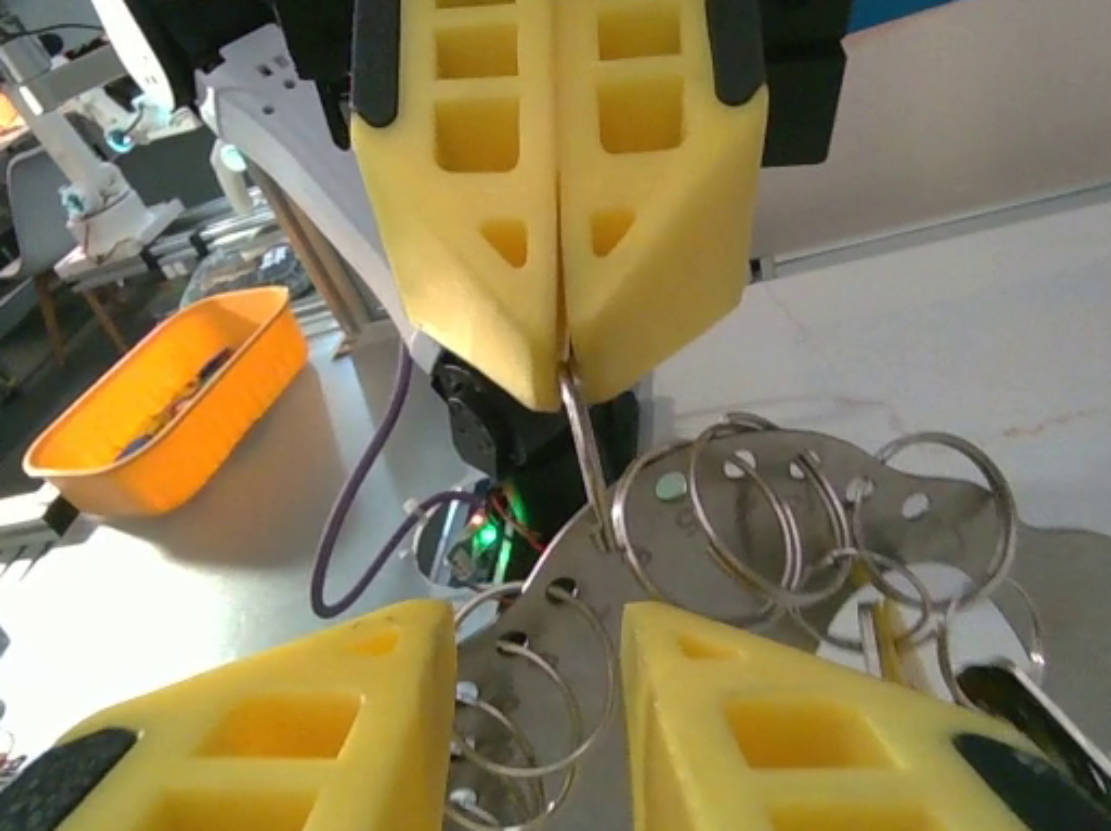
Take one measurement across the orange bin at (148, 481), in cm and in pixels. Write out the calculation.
Actual size ~ 23.0 cm
Opposite edges: (75, 504), (287, 304)
Size in the image = sqrt((287 - 75)**2 + (504 - 304)**2) = 291 px
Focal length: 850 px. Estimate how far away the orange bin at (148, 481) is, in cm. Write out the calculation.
Depth = focal length * actual size / size in the image = 850 * 23.0 / 291 = 67.2 cm
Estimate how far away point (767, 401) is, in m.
0.523
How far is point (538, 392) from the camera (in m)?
0.098
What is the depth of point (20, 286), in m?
3.478
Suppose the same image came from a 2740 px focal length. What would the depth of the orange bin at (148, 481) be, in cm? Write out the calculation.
Depth = focal length * actual size / size in the image = 2740 * 23.0 / 291 = 216.6 cm
